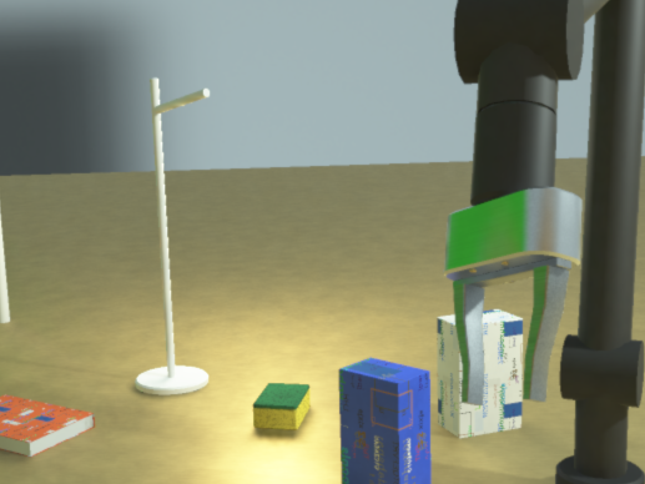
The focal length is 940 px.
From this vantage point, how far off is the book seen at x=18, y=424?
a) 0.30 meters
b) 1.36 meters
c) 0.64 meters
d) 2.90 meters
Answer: b
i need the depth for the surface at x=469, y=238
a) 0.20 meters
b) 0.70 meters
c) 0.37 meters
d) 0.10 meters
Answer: b
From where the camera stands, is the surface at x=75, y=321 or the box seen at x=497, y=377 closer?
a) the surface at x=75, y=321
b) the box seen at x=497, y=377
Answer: b
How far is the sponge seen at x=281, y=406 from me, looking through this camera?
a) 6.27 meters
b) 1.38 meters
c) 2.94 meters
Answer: b
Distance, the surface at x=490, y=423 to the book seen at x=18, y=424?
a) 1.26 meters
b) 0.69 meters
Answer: b
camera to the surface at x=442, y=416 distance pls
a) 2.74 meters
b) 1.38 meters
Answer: b
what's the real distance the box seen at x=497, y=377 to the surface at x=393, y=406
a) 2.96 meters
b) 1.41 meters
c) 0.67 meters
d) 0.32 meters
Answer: d
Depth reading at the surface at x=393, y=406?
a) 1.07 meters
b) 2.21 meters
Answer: a
